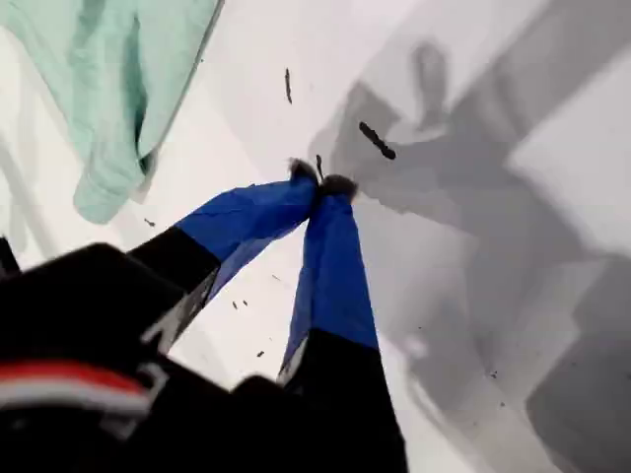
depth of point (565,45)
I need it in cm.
approx. 10.4cm
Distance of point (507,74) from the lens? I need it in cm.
approx. 11.4cm
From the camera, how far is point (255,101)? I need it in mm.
approx. 174mm
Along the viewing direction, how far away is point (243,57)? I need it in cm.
approx. 17.0cm
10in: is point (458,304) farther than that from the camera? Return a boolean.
false
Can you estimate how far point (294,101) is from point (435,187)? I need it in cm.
approx. 5.7cm
